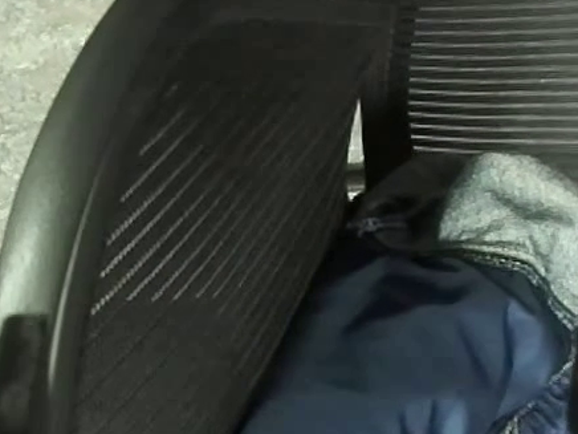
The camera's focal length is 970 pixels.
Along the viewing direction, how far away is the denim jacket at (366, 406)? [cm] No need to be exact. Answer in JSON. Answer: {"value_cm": 43}
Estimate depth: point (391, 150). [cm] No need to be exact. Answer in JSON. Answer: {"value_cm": 88}
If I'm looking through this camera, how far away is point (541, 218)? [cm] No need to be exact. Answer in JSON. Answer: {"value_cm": 53}
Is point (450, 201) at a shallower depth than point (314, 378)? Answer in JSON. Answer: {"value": false}
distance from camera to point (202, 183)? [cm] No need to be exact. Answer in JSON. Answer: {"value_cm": 34}
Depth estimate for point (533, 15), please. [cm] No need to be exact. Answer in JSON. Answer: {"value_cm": 82}
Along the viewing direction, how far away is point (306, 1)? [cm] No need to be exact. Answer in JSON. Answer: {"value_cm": 41}
